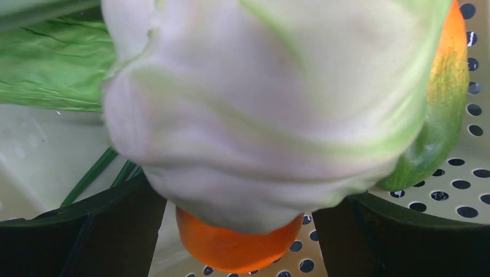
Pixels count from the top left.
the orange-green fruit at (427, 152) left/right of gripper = right
